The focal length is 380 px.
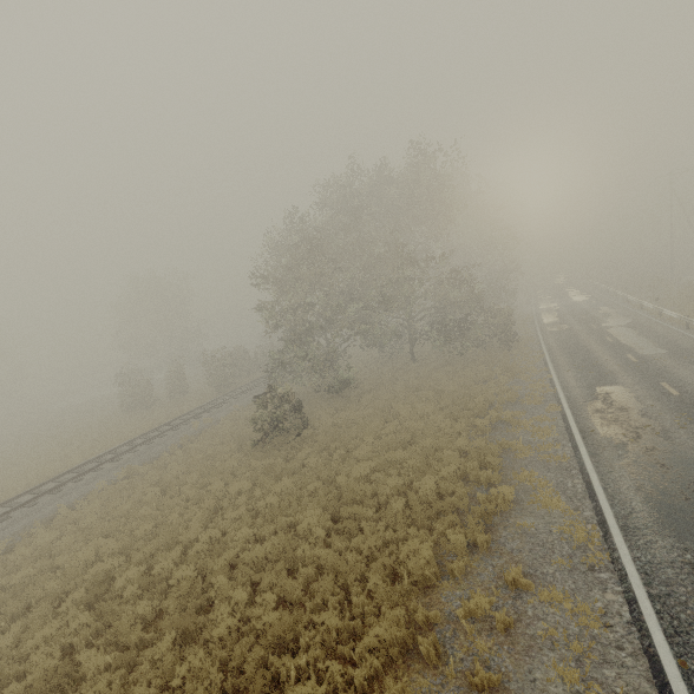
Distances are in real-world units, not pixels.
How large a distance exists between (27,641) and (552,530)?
12310 mm

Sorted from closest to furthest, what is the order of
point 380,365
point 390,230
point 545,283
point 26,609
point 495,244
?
point 26,609 → point 390,230 → point 380,365 → point 495,244 → point 545,283

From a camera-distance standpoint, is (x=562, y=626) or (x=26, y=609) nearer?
(x=562, y=626)

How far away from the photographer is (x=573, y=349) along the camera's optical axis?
77.1 ft

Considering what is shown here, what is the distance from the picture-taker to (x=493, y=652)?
255 inches

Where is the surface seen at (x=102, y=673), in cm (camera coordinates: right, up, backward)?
(-507, -676, -763)

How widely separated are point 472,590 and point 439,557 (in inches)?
54.8

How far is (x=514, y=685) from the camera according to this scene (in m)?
5.90

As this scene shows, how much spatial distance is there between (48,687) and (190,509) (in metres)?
6.44

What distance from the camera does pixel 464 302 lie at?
27.0m

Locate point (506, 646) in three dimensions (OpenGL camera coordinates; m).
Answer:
(2.76, -5.20, -6.53)

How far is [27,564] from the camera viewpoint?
12.1 m

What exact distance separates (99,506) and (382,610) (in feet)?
42.8

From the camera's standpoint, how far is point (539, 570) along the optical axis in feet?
26.1

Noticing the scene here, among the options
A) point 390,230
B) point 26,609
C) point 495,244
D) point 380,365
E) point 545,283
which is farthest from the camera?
point 545,283

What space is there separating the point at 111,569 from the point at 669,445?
654 inches

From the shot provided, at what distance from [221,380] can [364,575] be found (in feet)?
89.2

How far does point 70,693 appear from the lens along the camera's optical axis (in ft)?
23.1

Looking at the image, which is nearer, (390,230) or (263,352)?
(390,230)

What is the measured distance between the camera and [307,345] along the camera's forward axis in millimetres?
22279

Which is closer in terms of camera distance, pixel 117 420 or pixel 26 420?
pixel 117 420
